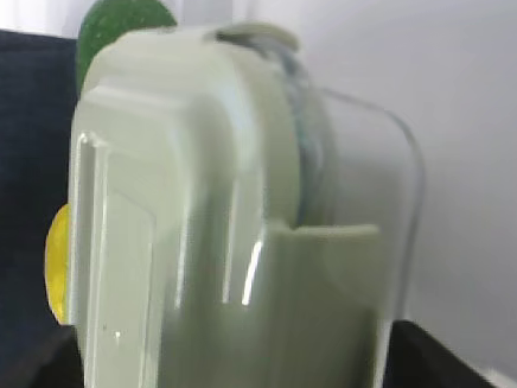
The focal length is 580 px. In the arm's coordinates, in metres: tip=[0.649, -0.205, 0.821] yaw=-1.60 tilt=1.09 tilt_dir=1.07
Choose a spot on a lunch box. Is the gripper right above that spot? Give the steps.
Lunch box: pixel (209, 297)
Going straight down, the gripper lands at: (229, 362)
Gap right in the picture ≈ 0.013 m, after correcting for the viewing angle (in raw pixels, the point is left of the landing spot)
Gap up in the picture ≈ 0.015 m
Picture right, in the arm's axes = (cos(yaw), sin(yaw)) = (cos(-1.60), sin(-1.60)) = (-0.029, -1.000)
Picture up, in the arm's axes = (-sin(yaw), cos(yaw)) = (1.000, -0.029)
Move = gap right × picture right + gap up × picture up = 0.013 × (-0.029, -1.000) + 0.015 × (1.000, -0.029) = (0.015, -0.013) m
Goal = tip + move = (0.649, -0.205) + (0.015, -0.013) = (0.664, -0.218) m
Length of the move = √(0.015² + (-0.013)²) = 0.01985 m
Lined up (within 0.02 m)? 0.01985 < 0.02, so yes
